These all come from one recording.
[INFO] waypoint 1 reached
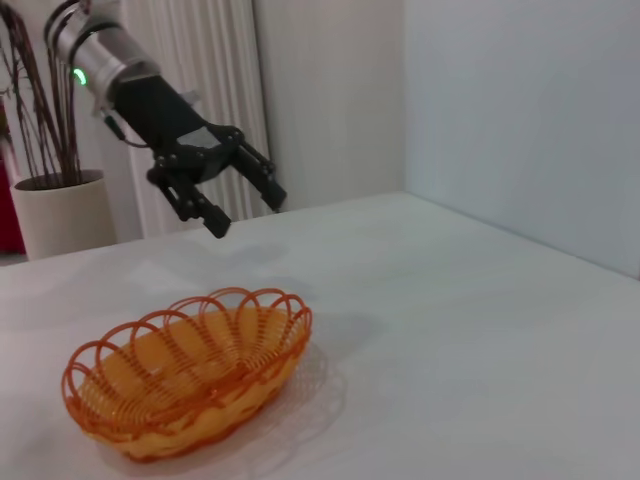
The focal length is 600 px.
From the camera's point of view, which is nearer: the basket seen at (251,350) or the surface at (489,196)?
the basket seen at (251,350)
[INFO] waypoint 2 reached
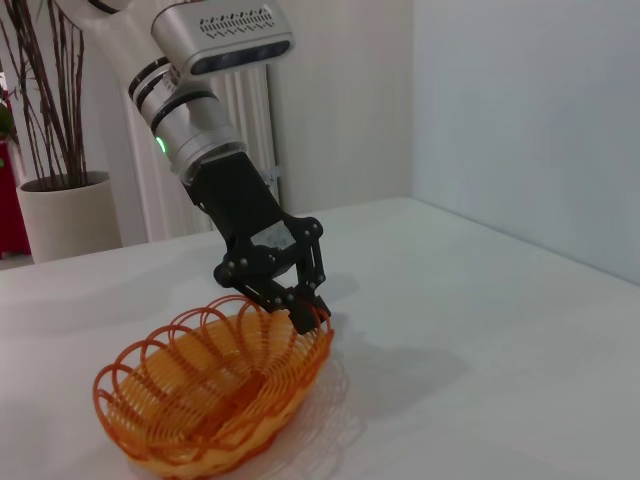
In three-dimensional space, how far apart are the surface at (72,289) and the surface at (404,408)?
16.8 in
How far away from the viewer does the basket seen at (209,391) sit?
16.8 in
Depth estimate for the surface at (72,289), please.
26.7 in
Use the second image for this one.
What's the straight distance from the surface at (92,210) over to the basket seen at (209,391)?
63.6 in
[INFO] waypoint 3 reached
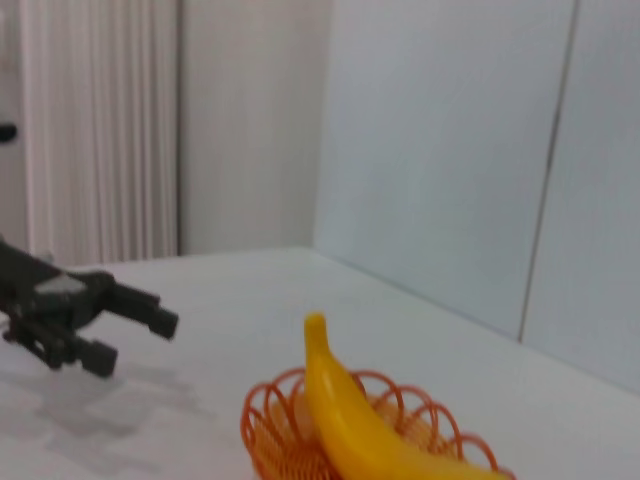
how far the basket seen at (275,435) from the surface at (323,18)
34.7 in
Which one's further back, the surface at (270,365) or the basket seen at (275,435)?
the surface at (270,365)
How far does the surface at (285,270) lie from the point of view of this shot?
35.2 in
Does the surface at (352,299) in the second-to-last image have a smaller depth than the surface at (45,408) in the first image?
no
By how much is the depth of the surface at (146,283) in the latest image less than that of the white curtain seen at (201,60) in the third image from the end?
33.5 in
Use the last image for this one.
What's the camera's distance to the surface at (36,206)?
62.4 in
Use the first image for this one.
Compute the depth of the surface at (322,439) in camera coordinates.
15.7 in
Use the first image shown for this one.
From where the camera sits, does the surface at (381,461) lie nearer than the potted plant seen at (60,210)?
yes
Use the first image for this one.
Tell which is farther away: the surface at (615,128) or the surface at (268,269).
the surface at (268,269)
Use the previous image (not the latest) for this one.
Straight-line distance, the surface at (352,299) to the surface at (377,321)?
2.3 in
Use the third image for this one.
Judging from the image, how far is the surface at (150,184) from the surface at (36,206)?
12.2 in
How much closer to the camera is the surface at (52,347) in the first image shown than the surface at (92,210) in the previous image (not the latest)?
53.2 in
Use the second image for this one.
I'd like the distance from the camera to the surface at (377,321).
21.9 in
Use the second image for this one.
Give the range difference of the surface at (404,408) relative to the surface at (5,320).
-7.3 in
